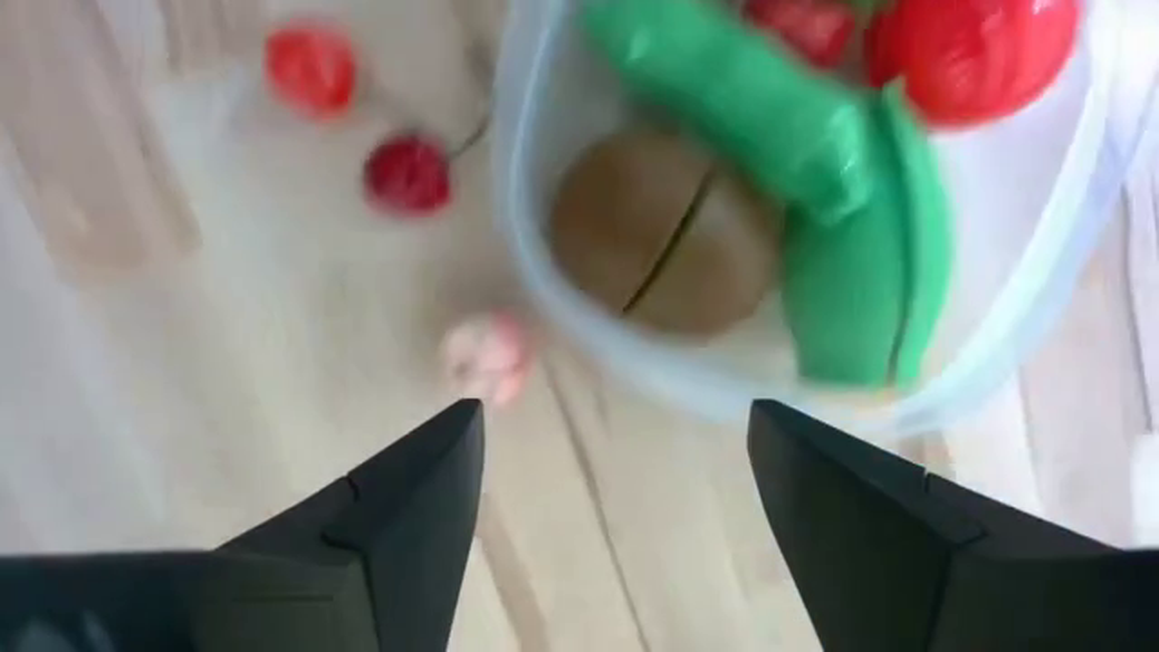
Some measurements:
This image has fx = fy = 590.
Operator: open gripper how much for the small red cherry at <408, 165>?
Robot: Approximately 0.024 metres.
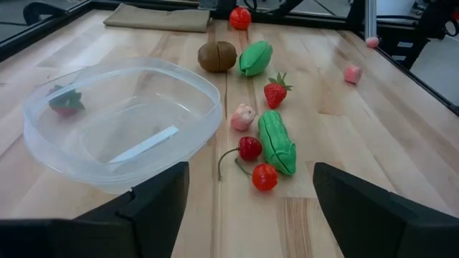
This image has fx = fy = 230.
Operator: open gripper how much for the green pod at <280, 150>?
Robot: Approximately 0.027 metres.
